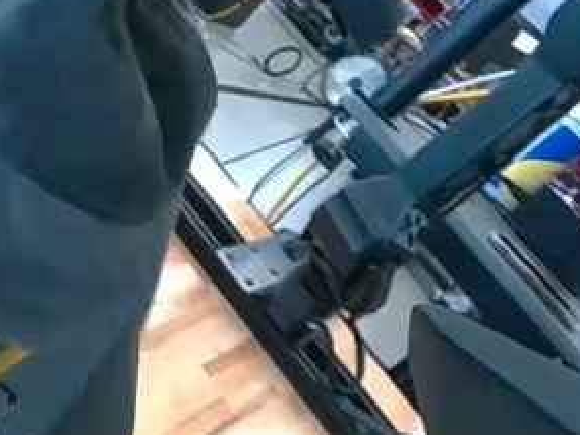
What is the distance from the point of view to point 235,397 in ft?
1.689

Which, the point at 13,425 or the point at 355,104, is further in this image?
the point at 355,104

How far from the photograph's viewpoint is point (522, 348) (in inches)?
3.59

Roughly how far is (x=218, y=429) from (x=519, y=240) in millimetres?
728

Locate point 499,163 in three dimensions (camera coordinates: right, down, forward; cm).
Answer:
(17.0, -4.4, 56.1)

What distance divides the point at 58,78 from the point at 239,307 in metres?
0.359

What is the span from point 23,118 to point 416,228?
372 millimetres

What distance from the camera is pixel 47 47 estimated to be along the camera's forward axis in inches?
10.82

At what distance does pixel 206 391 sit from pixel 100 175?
0.247 metres

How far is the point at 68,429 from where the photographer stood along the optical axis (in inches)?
2.67

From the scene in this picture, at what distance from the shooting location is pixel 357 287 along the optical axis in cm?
58.4

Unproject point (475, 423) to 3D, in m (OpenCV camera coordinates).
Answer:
(0.024, 0.027, 0.088)

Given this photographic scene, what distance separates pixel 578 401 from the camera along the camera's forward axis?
7.5 cm

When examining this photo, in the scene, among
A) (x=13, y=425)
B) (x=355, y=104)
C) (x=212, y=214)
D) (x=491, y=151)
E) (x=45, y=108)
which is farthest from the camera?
(x=355, y=104)

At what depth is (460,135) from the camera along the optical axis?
55.9cm

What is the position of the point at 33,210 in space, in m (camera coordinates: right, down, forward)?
(-0.120, -0.003, 0.298)

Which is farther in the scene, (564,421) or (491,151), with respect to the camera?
(491,151)

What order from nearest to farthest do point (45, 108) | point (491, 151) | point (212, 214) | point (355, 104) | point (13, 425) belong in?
point (13, 425), point (45, 108), point (491, 151), point (212, 214), point (355, 104)

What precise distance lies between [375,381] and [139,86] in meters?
0.460

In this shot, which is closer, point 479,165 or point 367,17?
point 367,17

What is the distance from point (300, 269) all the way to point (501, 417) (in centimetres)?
52.6

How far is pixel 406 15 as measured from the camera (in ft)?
0.992

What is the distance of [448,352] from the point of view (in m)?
0.095
